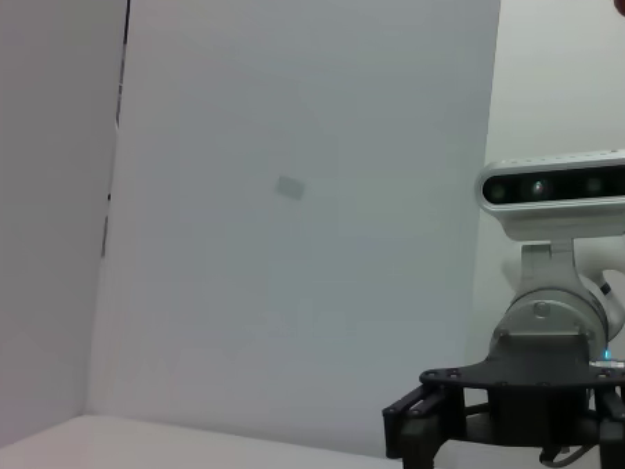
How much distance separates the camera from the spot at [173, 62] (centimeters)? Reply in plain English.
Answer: The spot at [173, 62] sits 95.2 cm from the camera.
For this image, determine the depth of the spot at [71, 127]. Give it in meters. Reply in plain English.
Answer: The spot at [71, 127] sits 0.886 m from the camera.
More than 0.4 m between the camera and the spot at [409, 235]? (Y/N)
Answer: Y
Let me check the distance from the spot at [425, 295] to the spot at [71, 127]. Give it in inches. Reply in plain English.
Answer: The segment joining the spot at [425, 295] and the spot at [71, 127] has a length of 16.1 in.
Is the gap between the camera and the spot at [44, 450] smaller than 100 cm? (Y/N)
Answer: Y
